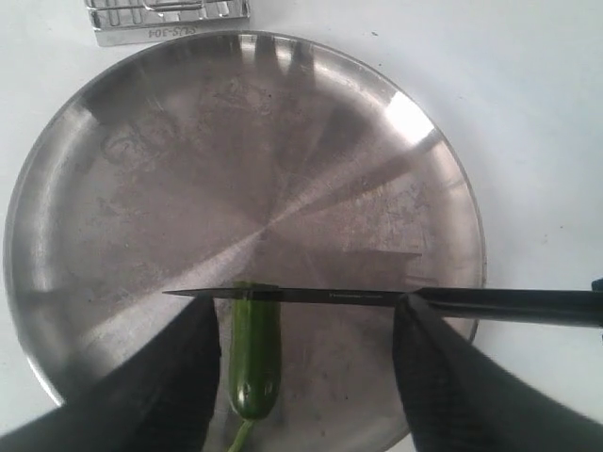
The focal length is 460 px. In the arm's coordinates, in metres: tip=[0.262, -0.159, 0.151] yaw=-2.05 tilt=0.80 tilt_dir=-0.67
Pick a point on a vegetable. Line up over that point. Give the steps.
Vegetable: pixel (255, 362)
Going straight down, the gripper lands at: (255, 368)
Offset right in the picture ≈ 0.000 m
Offset up in the picture ≈ 0.003 m
Picture right, in the arm's axes = (cos(yaw), sin(yaw)) = (cos(-2.05), sin(-2.05)) = (-0.461, -0.887)
Picture up, in the arm's axes = (-sin(yaw), cos(yaw)) = (0.887, -0.461)
Move = offset right · picture right + offset up · picture up = 0.000 · (-0.461, -0.887) + 0.003 · (0.887, -0.461) = (0.003, -0.001) m
Target = tip + move = (0.262, -0.159) + (0.003, -0.001) = (0.265, -0.160) m
Length of the move = √(0.003² + (-0.001)²) = 0.003 m
Lined up before the move (within 0.02 m)? 0.003 < 0.02, so yes
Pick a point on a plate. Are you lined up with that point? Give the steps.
Plate: pixel (114, 132)
Going straight down, the gripper lands at: (255, 368)
Offset right in the picture ≈ -0.089 m
Offset up in the picture ≈ 0.134 m
Picture right, in the arm's axes = (cos(yaw), sin(yaw)) = (cos(-2.05), sin(-2.05)) = (-0.461, -0.887)
Picture up, in the arm's axes = (-sin(yaw), cos(yaw)) = (0.887, -0.461)
Move = offset right · picture right + offset up · picture up = -0.089 · (-0.461, -0.887) + 0.134 · (0.887, -0.461) = (0.160, 0.017) m
Target = tip + move = (0.262, -0.159) + (0.160, 0.017) = (0.422, -0.142) m
Length of the move = √(0.160² + 0.017²) = 0.161 m
Lined up (within 0.02 m)? 0.161 ≥ 0.02, so no
